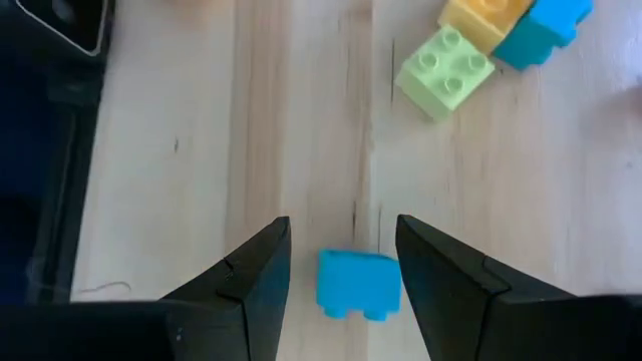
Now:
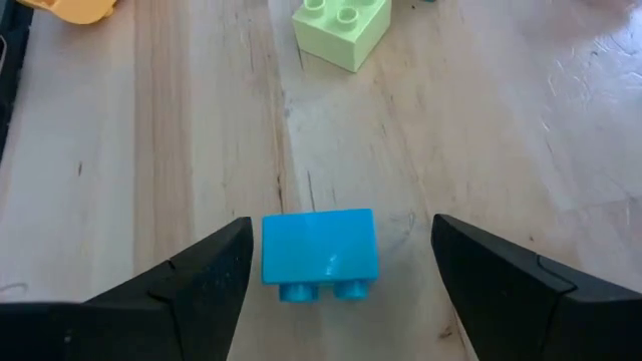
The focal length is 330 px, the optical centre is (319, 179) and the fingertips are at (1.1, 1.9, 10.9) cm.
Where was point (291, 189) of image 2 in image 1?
[364, 216]
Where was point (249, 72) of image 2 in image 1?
[343, 90]
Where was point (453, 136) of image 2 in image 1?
[500, 205]
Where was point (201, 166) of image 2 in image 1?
[289, 174]
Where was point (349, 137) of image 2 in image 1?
[419, 184]
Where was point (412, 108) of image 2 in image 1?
[475, 172]
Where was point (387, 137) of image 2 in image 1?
[449, 193]
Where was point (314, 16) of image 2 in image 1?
[422, 70]
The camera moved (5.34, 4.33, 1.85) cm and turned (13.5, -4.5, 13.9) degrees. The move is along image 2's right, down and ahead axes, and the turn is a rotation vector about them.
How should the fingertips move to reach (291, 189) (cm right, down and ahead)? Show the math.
In image 1: (364, 216)
Lens distortion: small
With the camera's turn undone = (364, 216) rotated by (-13.5, 4.5, -13.9) degrees = (412, 283)
Parallax in x = 412 - 291 = 121 px
Pixels from centre = 412 - 319 = 93 px
Depth = (focal length × move right - pixels from centre × move ahead) / parallax = (330 × 5.34 - 93 × 1.85) / 121 = (1762.2 - 172.05) / 121 = 1590.15 / 121 = 13.1 cm
Right of the camera = (x - centre x) × depth / focal length = (291 - 319) × 13.1 / 330 = -1.1 cm
Down from the camera = (y - centre y) × depth / focal length = (189 - 179) × 13.1 / 330 = 0.4 cm
From the fingertips = (right, down, depth) - fingertips = (-1.1, 0.4, 13.1) - (1.1, 1.9, 10.9) = (-2.2, -1.5, 2.2) cm
If I closed now, would that point be between the fingertips? no
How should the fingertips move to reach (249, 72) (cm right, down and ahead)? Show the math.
In image 1: (343, 90)
Lens distortion: small
With the camera's turn undone = (343, 90) rotated by (-13.5, 4.5, -13.9) degrees = (355, 163)
Parallax in x = 355 - 249 = 106 px
Pixels from centre = 355 - 319 = 36 px
Depth = (focal length × move right - pixels from centre × move ahead) / parallax = (330 × 5.34 - 36 × 1.85) / 106 = (1762.2 - 66.6) / 106 = 1695.6 / 106 = 16.0 cm
Right of the camera = (x - centre x) × depth / focal length = (249 - 319) × 16.0 / 330 = -3.4 cm
Down from the camera = (y - centre y) × depth / focal length = (72 - 179) × 16.0 / 330 = -5.2 cm
From the fingertips = (right, down, depth) - fingertips = (-3.4, -5.2, 16.0) - (1.1, 1.9, 10.9) = (-4.5, -7.1, 5.1) cm
If I closed now, would that point be between the fingertips? no
